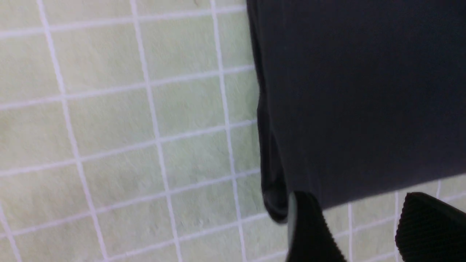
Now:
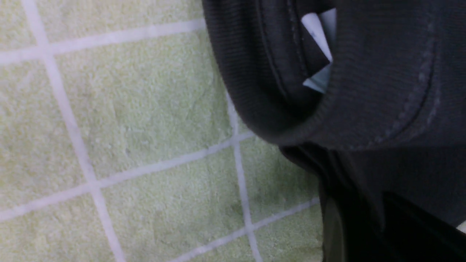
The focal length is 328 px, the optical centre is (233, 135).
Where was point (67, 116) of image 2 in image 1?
[241, 243]
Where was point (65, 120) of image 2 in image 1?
[240, 244]
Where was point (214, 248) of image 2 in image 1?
out of view
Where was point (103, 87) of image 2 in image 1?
[254, 232]
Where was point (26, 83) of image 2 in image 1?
[231, 233]
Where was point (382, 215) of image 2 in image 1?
on the gripper
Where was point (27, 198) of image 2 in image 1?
out of view
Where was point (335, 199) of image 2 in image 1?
on the gripper
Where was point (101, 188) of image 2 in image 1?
out of view
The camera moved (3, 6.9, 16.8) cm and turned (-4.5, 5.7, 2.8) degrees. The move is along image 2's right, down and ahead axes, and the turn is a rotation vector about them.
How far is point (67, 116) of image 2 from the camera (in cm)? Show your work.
Same point in image 1: (241, 243)
Lens distortion: small
Corrected for the turn = (241, 243) rotated by (4.5, -5.7, -2.8) degrees = (213, 216)
Parallax in x = 213 − 67 = 146 px
Pixels from centre = 213 − 233 = -20 px
Depth = (focal length × move right − pixels from centre × move ahead) ÷ parallax = (328 × 3 − (-20) × 16.8) ÷ 146 = (984 − (-336)) ÷ 146 = 1320 ÷ 146 = 9.0 cm
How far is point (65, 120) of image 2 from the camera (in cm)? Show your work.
Same point in image 1: (240, 244)
Lens distortion: small
Corrected for the turn = (240, 244) rotated by (4.5, -5.7, -2.8) degrees = (212, 217)
Parallax in x = 212 − 65 = 147 px
Pixels from centre = 212 − 233 = -21 px
Depth = (focal length × move right − pixels from centre × move ahead) ÷ parallax = (328 × 3 − (-21) × 16.8) ÷ 147 = (984 − (-352.8)) ÷ 147 = 1336.8 ÷ 147 = 9.1 cm
